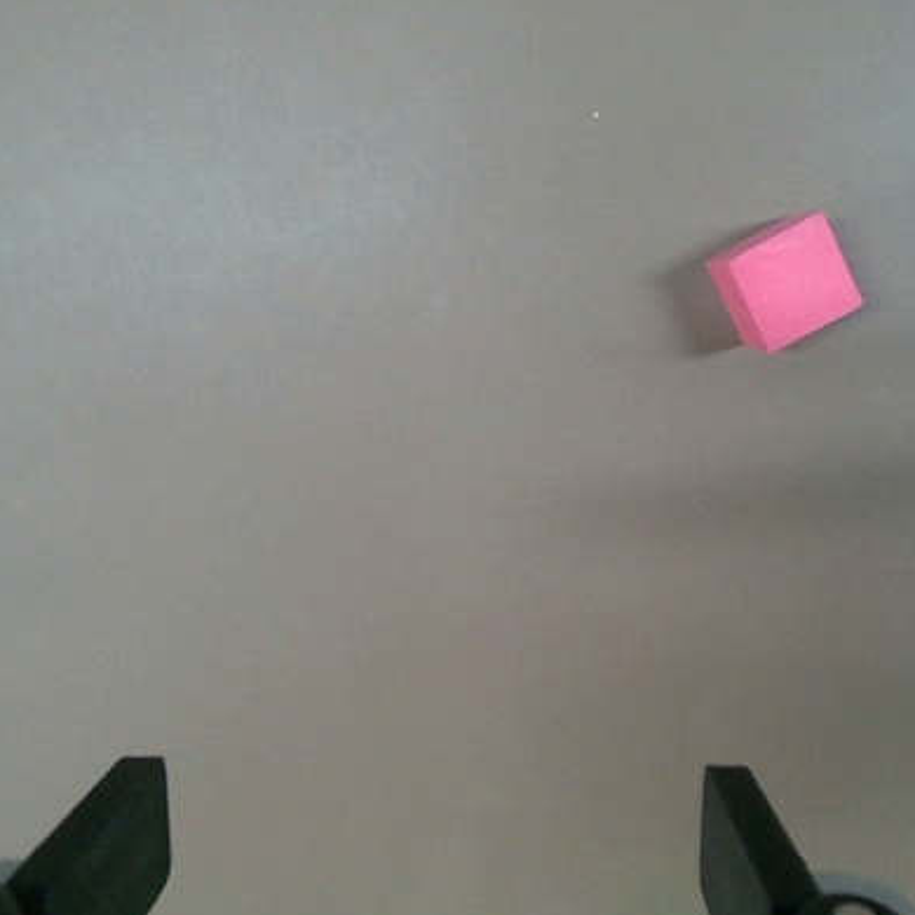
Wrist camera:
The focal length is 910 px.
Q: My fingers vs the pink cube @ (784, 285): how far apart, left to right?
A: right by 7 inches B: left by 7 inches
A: A
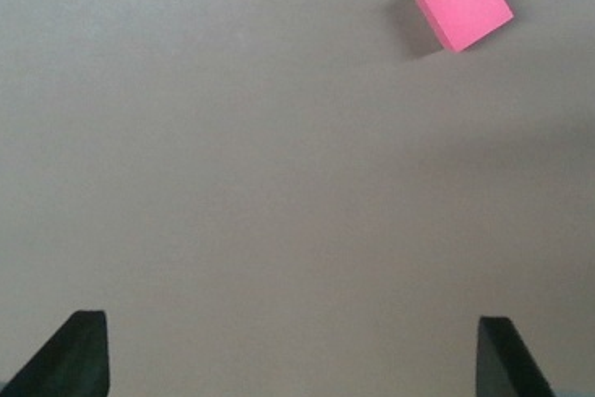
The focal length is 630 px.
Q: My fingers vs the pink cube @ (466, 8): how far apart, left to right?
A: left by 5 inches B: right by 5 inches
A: B
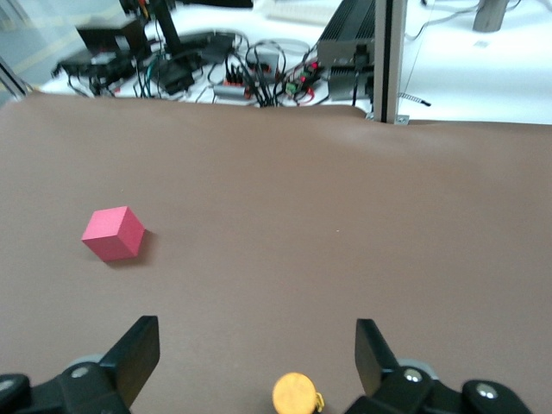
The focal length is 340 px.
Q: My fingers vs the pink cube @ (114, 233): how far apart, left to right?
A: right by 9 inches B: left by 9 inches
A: B
